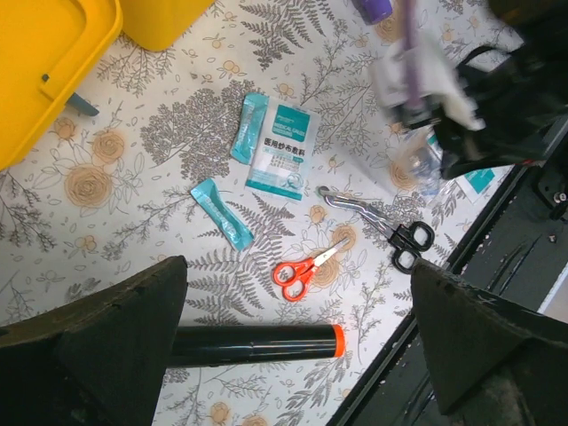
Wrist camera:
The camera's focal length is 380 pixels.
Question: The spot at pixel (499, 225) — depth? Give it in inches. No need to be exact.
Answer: Roughly 18in.

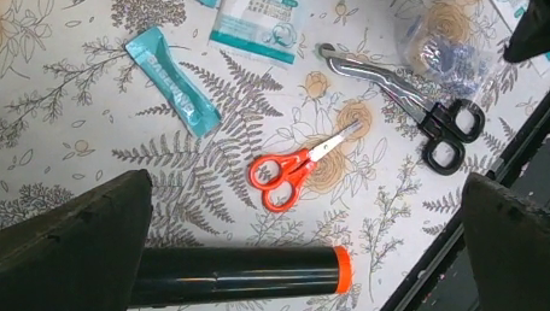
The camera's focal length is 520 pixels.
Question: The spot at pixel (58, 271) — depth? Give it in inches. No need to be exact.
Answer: Roughly 4in.

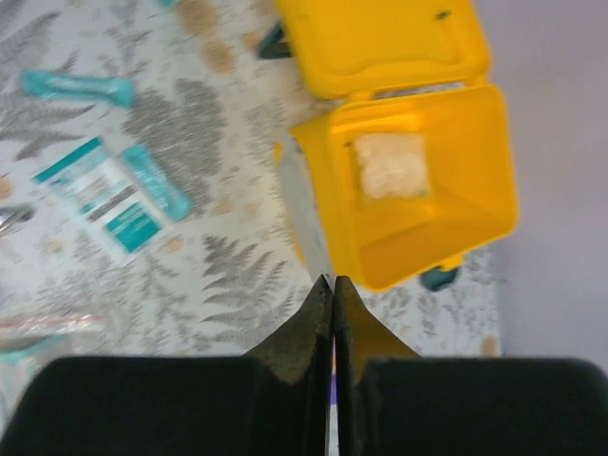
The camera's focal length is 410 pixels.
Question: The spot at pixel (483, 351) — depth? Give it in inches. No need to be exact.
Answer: Roughly 23in.

